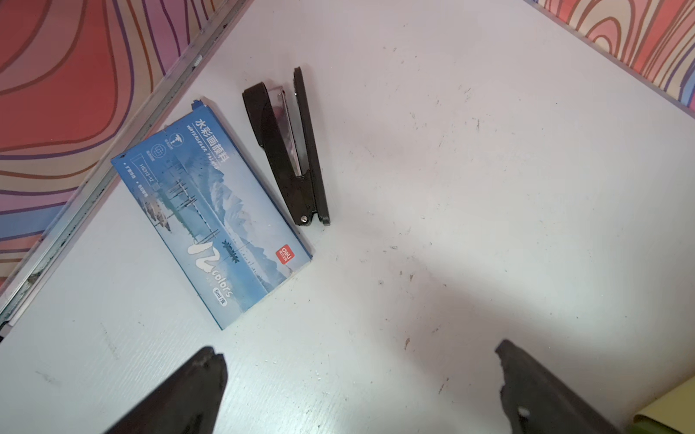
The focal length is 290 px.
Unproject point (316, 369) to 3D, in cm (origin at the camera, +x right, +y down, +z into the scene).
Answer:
(-3.0, 13.9, 29.5)

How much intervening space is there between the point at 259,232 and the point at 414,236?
0.165m

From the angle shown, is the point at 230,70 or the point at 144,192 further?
the point at 230,70

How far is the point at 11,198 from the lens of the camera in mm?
269

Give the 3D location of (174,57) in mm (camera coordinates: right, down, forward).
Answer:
(-209, -181, 349)

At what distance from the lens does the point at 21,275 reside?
0.995 feet

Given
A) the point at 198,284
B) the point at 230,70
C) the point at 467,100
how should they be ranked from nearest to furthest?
the point at 198,284
the point at 230,70
the point at 467,100

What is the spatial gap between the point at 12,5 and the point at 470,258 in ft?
1.422

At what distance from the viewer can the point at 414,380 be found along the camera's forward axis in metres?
0.307

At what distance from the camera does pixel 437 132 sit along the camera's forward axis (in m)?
0.349

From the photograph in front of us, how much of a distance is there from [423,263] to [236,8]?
380 millimetres

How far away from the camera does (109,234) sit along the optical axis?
283mm

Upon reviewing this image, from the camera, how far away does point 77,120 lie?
0.284 m

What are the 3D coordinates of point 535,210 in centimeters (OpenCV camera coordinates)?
(23.4, -0.8, 35.4)

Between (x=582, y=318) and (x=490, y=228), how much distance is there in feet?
0.487

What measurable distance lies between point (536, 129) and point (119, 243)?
493 mm

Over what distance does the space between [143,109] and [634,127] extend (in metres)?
0.653

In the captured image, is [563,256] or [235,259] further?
[563,256]

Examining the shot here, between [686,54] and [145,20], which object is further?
[686,54]

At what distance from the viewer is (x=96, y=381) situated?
0.268 meters

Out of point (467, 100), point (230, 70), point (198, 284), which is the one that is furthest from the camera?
point (467, 100)

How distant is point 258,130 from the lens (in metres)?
0.290

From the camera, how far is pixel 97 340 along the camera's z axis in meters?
0.272
